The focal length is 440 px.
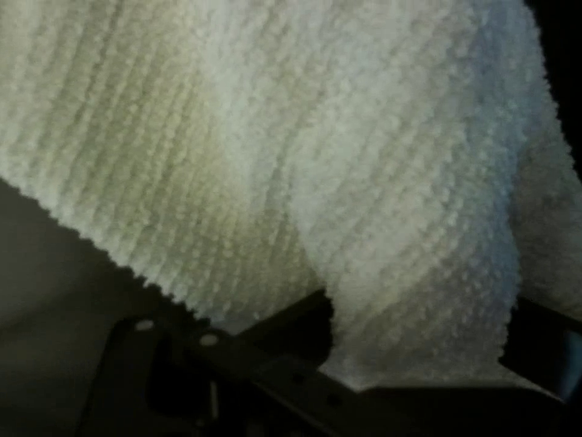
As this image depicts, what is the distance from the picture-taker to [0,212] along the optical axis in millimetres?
129

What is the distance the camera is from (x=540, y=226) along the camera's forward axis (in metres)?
0.128

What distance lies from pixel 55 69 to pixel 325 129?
0.069 m

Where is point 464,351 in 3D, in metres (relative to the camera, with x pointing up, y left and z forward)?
(-0.037, -0.048, 0.120)

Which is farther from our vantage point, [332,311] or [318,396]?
[332,311]

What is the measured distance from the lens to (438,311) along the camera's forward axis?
0.116 meters

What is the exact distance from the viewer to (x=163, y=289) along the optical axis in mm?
133

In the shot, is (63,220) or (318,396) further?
(63,220)

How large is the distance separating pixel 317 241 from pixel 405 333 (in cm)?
3.4

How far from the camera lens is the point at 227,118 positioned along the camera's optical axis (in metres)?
0.123

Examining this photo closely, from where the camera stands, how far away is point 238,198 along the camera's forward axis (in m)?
0.129

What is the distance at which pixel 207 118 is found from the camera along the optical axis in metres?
0.125

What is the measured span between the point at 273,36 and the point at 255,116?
0.82 inches

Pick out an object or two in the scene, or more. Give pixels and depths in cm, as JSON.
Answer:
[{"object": "towel", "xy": [405, 181], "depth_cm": 11.2}]

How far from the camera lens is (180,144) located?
0.414 feet

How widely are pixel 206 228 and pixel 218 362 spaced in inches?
1.90

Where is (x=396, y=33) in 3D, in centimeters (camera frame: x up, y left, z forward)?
(4.4, -2.5, 10.6)
